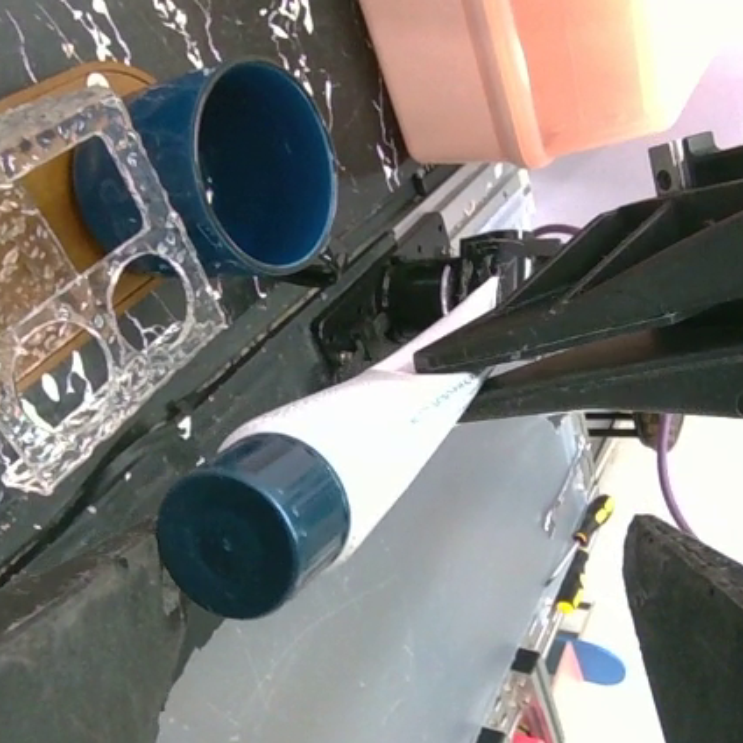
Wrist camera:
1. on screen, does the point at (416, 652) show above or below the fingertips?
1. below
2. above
1. below
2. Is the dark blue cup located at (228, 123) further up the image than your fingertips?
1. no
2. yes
2. yes
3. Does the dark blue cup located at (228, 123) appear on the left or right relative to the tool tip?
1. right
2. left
2. left
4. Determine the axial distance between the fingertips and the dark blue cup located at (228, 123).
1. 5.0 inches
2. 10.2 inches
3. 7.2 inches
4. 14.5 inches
2. 10.2 inches
